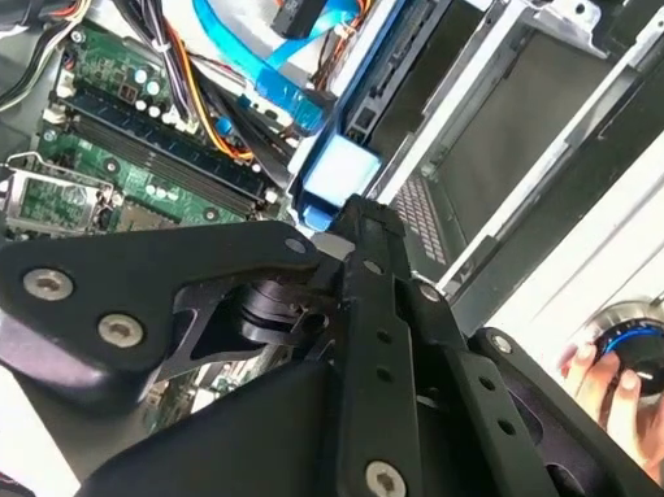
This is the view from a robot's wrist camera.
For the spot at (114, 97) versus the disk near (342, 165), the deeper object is the spot at (114, 97).
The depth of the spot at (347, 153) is 20.1 centimeters.
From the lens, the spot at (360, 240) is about 12.9 centimeters away.
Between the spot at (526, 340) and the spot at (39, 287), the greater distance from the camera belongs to the spot at (526, 340).
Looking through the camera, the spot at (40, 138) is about 34.8 centimeters away.
